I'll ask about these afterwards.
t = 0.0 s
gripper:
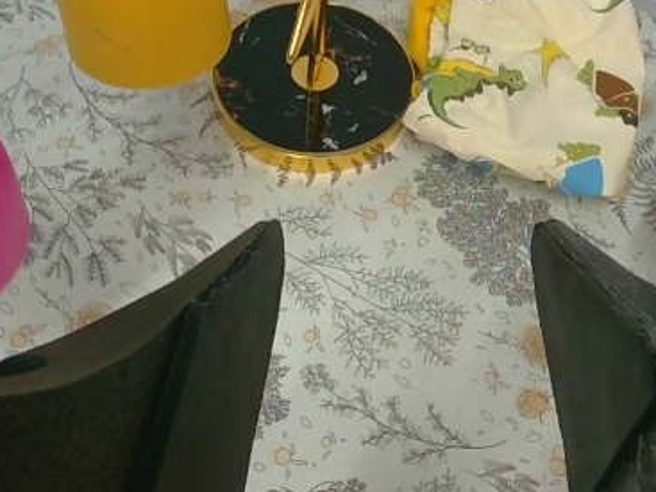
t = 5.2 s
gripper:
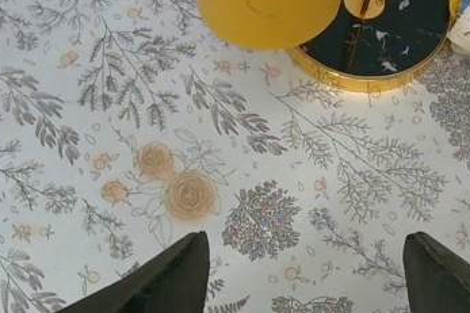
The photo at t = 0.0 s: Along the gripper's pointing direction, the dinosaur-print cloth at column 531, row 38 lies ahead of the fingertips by 34.0 cm.
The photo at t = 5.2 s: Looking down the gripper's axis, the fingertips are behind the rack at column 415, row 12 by 31.6 cm.
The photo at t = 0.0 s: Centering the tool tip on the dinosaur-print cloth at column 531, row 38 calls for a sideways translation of 9.4 cm right.
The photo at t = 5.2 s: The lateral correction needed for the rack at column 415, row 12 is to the right.
